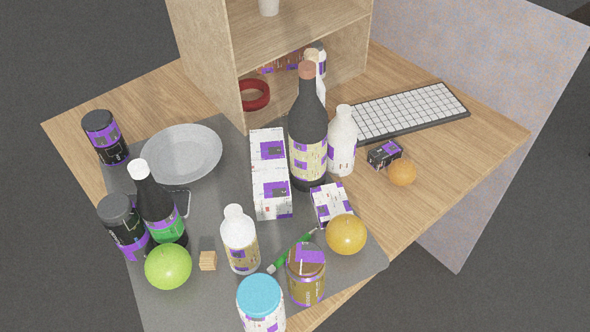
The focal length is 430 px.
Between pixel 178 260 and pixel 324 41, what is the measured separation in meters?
0.783

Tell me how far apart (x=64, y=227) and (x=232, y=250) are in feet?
4.322

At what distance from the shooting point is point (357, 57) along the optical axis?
1.164 metres

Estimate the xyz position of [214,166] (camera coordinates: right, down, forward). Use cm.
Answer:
(-17.6, 0.2, 94.1)

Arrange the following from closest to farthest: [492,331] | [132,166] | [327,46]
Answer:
[132,166] < [327,46] < [492,331]

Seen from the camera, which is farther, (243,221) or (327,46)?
(327,46)

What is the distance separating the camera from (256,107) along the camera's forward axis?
3.509ft

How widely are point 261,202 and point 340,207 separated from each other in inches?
6.18

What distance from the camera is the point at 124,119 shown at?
108.1 cm

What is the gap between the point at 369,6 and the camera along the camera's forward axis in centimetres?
103.0

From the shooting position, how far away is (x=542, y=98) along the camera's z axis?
3.118 ft

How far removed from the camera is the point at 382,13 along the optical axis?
1.186 m

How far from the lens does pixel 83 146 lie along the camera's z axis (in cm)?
102.5

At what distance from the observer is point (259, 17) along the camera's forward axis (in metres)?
1.037

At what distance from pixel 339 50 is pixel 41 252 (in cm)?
137.6

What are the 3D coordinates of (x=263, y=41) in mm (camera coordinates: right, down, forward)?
(-72, -282, 972)

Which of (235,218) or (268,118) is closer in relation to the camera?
(235,218)
